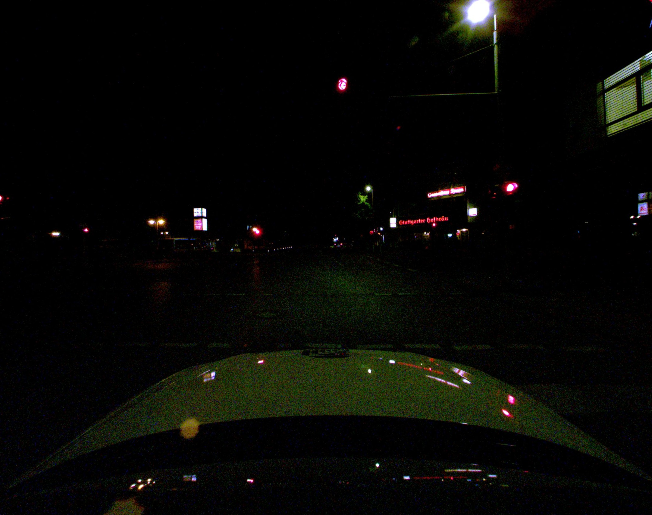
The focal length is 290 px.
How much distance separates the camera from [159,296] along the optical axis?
337 inches

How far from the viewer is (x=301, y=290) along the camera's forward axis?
9.17 m

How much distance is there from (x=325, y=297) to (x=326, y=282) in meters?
2.58

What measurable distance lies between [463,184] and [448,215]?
153 inches

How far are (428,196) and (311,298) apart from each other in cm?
3253

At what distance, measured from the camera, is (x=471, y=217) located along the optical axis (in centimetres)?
3302

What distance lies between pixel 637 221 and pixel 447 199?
25152mm

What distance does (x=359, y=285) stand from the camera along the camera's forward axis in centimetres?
977

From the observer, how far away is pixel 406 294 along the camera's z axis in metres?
8.46

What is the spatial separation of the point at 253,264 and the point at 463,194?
2533cm

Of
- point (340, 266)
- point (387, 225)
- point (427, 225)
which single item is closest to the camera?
point (340, 266)

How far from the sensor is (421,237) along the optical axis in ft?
132

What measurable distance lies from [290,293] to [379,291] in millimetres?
2651

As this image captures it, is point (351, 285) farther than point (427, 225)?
No

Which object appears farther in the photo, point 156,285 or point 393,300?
point 156,285

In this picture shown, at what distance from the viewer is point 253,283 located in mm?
10734

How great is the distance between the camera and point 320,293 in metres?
8.51

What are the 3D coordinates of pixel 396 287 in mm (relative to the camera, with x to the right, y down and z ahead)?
(2280, 951, 9524)

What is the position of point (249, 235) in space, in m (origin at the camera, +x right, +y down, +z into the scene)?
(-11.29, -3.25, 42.94)

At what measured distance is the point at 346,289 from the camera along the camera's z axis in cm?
914

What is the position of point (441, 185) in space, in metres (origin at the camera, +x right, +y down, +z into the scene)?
(13.97, -8.56, 35.21)

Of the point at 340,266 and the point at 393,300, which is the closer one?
the point at 393,300

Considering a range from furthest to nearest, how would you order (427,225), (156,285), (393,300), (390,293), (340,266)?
(427,225), (340,266), (156,285), (390,293), (393,300)
